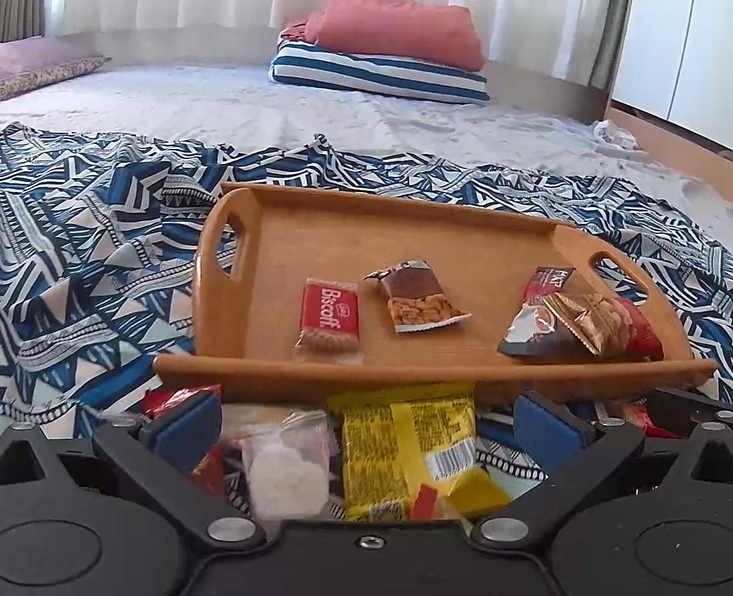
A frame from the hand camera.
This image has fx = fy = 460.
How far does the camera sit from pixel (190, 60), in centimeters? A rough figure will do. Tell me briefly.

Around 141 centimetres.

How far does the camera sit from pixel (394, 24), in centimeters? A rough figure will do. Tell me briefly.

Around 118 centimetres.

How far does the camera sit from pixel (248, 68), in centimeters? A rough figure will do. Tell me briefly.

Around 137 centimetres.

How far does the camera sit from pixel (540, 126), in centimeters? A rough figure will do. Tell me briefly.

Around 118 centimetres.

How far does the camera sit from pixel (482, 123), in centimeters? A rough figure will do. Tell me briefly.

Around 107 centimetres.

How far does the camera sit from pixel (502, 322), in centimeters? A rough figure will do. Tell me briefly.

Around 32 centimetres.

